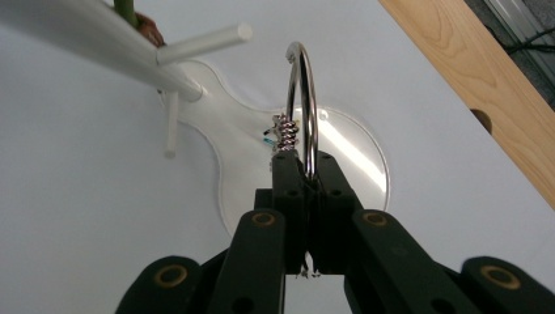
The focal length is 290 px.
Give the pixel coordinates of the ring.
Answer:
[305, 102]

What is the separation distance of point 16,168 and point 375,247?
0.335 meters

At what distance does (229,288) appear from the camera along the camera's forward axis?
0.051 meters

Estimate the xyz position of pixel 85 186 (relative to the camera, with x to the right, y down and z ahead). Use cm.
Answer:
(-18.4, 2.9, 27.2)

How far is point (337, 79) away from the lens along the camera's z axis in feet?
0.913

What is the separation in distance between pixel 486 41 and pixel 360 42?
149 millimetres

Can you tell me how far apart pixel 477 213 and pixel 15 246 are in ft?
1.547

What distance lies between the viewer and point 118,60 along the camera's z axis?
0.115 metres

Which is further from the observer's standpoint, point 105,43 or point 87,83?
point 87,83

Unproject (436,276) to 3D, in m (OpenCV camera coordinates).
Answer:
(0.030, 0.023, 0.053)

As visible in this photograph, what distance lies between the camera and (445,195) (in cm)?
30.1

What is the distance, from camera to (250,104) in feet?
0.895

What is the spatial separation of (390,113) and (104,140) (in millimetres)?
280

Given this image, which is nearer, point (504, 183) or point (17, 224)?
point (17, 224)

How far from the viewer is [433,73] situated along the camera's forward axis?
0.285m

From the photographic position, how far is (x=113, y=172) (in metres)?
0.272

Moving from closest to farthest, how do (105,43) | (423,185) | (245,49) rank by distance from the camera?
(105,43) < (245,49) < (423,185)

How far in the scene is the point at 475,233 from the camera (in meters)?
0.309
